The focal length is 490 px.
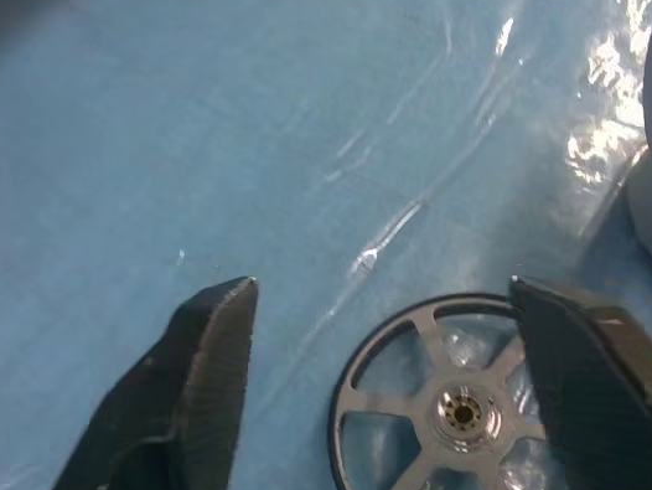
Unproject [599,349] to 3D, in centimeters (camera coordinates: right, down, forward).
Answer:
(4.0, 1.5, 7.1)

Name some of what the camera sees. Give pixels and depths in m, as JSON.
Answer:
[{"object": "rotor", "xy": [438, 424], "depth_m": 0.154}]

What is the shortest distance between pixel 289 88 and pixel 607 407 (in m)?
0.20

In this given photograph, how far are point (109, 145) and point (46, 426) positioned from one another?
122 millimetres

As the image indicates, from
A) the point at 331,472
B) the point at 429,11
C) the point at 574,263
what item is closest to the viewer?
the point at 331,472

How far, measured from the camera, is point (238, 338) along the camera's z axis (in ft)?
0.29

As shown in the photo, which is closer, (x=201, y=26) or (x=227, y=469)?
(x=227, y=469)

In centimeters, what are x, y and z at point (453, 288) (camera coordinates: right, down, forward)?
(4.7, 1.6, 18.3)

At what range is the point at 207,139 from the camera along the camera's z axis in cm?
22.2

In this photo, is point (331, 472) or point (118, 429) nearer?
point (118, 429)

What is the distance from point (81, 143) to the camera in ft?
0.74

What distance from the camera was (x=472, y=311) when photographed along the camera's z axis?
0.578 ft

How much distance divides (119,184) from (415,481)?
0.548 ft

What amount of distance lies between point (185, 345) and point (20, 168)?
0.646ft

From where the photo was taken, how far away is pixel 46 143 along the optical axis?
0.23m

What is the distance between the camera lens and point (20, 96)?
24.4 centimetres

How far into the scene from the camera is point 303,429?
0.16 m

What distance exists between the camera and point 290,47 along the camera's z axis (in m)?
0.24
